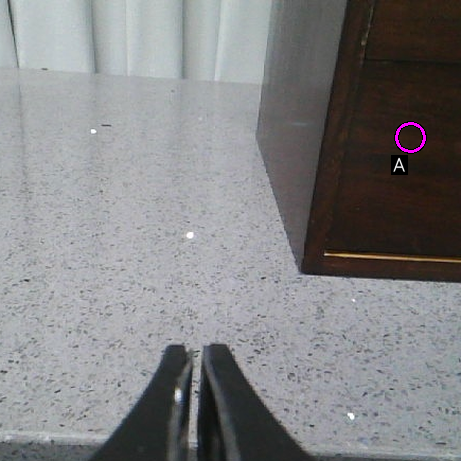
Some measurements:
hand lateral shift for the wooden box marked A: 11 cm to the right
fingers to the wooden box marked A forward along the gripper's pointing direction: 16 cm
